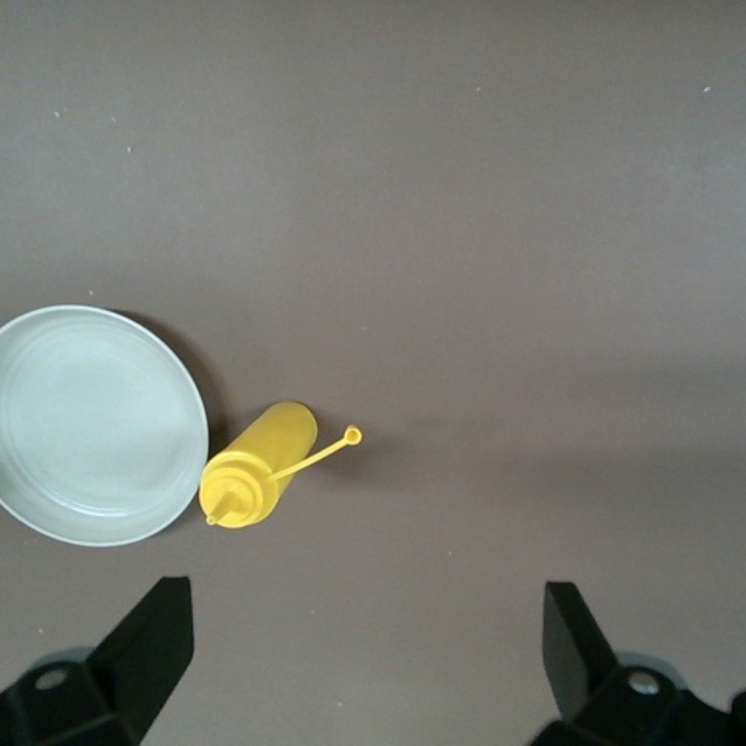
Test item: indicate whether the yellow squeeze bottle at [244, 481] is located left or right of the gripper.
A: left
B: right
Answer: A
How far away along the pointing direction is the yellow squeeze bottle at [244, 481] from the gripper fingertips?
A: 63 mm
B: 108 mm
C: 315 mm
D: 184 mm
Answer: D
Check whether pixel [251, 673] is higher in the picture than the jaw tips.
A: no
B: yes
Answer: A
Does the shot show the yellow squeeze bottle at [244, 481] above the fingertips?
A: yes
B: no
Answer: A
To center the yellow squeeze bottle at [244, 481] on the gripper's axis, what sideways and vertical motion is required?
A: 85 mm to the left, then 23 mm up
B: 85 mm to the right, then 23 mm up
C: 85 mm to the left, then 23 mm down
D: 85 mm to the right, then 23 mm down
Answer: C
